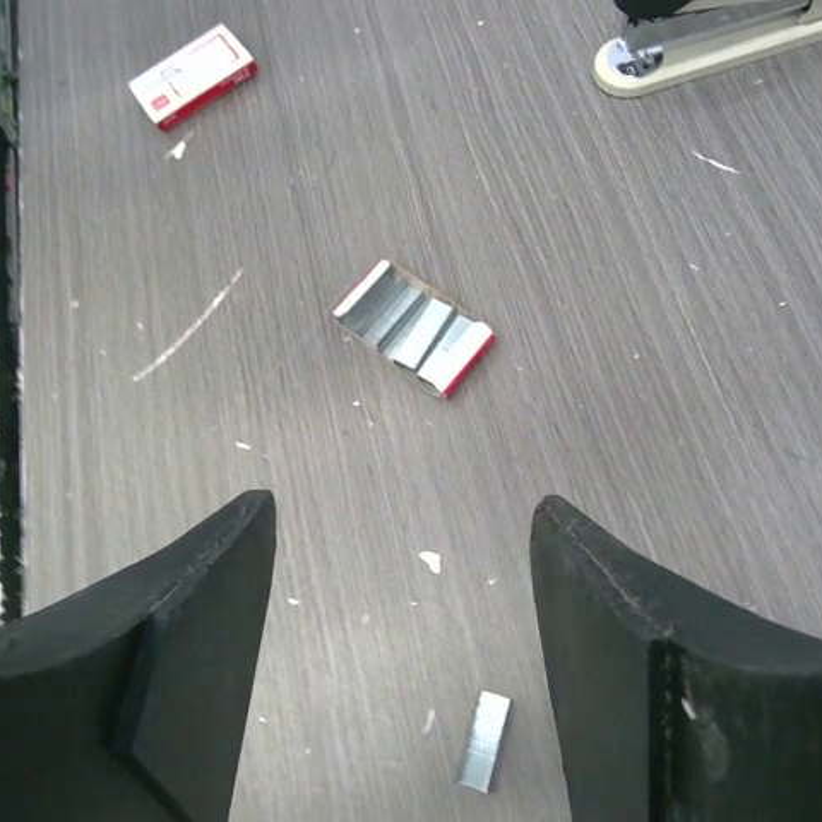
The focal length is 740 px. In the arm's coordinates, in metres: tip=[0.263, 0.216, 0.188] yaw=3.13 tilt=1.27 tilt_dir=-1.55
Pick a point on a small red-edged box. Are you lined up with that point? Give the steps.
Small red-edged box: at (196, 76)
Going straight down, the gripper lands at: (450, 622)
Offset right in the image: about -0.139 m
Offset up in the image: about 0.307 m
Image right, in the arm's axes = (cos(yaw), sin(yaw)) = (cos(3.13), sin(3.13)) = (-1.000, 0.012)
Image up, in the arm's axes = (-sin(yaw), cos(yaw)) = (-0.012, -1.000)
Move = offset right * image right + offset up * image up = -0.139 * (-1.000, 0.012) + 0.307 * (-0.012, -1.000) = (0.135, -0.309) m
Target = tip + move = (0.263, 0.216) + (0.135, -0.309) = (0.398, -0.093) m
Length of the move = sqrt(0.135^2 + (-0.309)^2) = 0.337 m
Lined up (within 0.02 m)? 0.337 >= 0.02, so no
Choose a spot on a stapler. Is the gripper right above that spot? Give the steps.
Stapler: at (690, 38)
Going straight down, the gripper lands at: (450, 622)
Offset right in the image: about 0.133 m
Offset up in the image: about 0.283 m
Image right, in the arm's axes = (cos(yaw), sin(yaw)) = (cos(3.13), sin(3.13)) = (-1.000, 0.012)
Image up, in the arm's axes = (-sin(yaw), cos(yaw)) = (-0.012, -1.000)
Move = offset right * image right + offset up * image up = 0.133 * (-1.000, 0.012) + 0.283 * (-0.012, -1.000) = (-0.136, -0.281) m
Target = tip + move = (0.263, 0.216) + (-0.136, -0.281) = (0.127, -0.065) m
Length of the move = sqrt((-0.136)^2 + (-0.281)^2) = 0.312 m
Lined up (within 0.02 m)? 0.312 >= 0.02, so no
